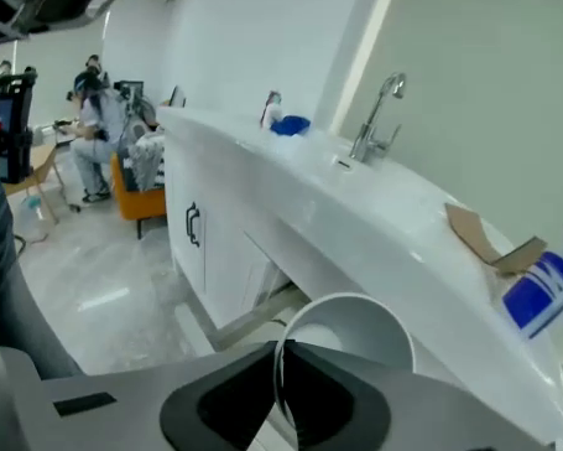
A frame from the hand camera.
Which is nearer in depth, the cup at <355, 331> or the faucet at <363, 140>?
the cup
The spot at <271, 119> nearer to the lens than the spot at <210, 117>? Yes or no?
no
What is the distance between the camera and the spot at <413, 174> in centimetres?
roughly 47.0 centimetres
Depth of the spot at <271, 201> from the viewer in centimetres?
roughly 19.4 centimetres
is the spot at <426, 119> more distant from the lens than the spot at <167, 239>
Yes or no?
no
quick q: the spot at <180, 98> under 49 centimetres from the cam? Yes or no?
no
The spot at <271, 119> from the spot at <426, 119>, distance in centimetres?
roughly 58.4 centimetres
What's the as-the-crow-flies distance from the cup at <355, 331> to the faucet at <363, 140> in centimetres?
roughly 54.8 centimetres
